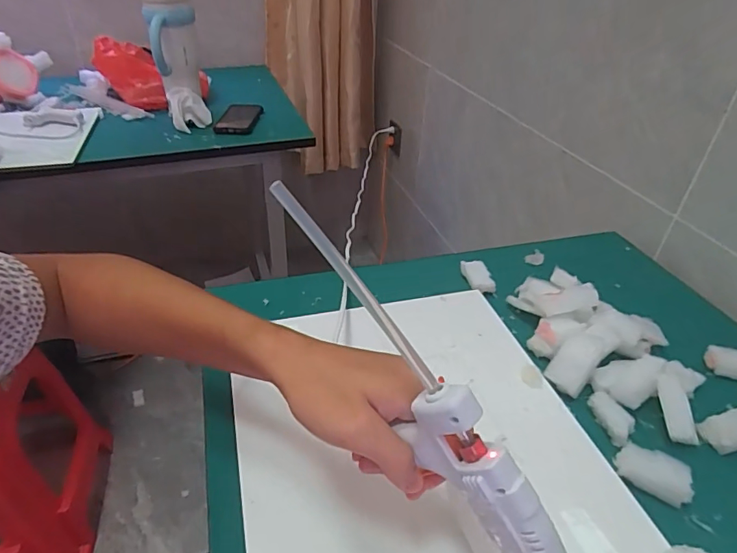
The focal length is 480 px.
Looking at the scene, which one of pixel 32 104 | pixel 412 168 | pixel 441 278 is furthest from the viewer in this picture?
pixel 412 168

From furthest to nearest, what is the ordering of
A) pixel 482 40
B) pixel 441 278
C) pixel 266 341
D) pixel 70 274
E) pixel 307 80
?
pixel 307 80, pixel 482 40, pixel 441 278, pixel 70 274, pixel 266 341

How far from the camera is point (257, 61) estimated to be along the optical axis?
1490 millimetres

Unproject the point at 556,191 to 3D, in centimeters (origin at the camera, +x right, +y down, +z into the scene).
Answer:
(34.0, -15.4, 89.9)

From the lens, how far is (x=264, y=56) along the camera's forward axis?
4.842ft

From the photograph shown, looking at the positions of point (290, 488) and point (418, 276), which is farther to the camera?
point (418, 276)

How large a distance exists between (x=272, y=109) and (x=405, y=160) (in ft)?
2.05

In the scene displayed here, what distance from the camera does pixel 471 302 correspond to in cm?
57.0

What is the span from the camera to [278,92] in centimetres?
123.0

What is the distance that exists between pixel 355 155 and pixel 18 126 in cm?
98.1

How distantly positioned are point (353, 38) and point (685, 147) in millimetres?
1039

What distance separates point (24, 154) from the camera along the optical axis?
0.92 m

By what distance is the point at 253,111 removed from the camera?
1.10 meters

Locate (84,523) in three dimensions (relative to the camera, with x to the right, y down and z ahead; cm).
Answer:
(-62.8, 54.4, 102.5)

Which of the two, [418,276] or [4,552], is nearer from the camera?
[418,276]

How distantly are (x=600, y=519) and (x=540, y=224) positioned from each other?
25.41 inches

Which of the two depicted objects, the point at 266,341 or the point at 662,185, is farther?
the point at 662,185

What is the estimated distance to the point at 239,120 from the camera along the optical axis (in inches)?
43.53

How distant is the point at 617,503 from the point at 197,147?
35.26 inches

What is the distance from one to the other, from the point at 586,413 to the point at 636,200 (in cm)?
40.0

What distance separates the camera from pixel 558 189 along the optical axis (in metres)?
0.90

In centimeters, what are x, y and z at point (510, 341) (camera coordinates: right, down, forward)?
(14.9, 6.9, 51.9)

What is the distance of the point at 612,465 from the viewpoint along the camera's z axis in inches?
16.16
